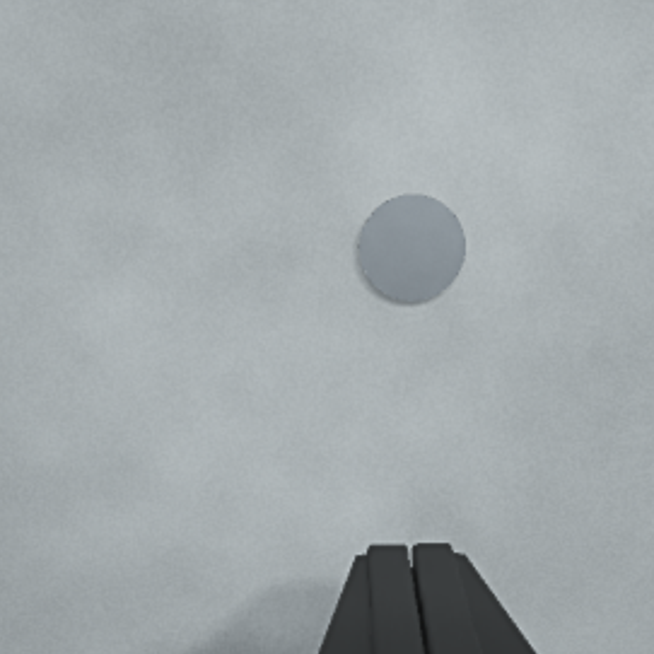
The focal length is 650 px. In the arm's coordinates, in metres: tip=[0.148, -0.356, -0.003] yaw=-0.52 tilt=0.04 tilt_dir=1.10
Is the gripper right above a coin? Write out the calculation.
Coin: at (411, 247)
Going straight down, the gripper lands at: (398, 492)
Gap right in the image ≈ 0.002 m
Gap up in the image ≈ 0.054 m
Image right, in the arm's axes = (cos(yaw), sin(yaw)) = (cos(-0.52), sin(-0.52)) = (0.868, -0.497)
Image up, in the arm's axes = (-sin(yaw), cos(yaw)) = (0.497, 0.868)
Move = gap right · image right + gap up · image up = 0.002 · (0.868, -0.497) + 0.054 · (0.497, 0.868) = (0.029, 0.046) m
Goal = tip + move = (0.148, -0.356) + (0.029, 0.046) = (0.177, -0.310) m
Distance to move = √(0.029² + 0.046²) = 0.054 m
Lined up (within 0.02 m)? 0.054 ≥ 0.02, so no
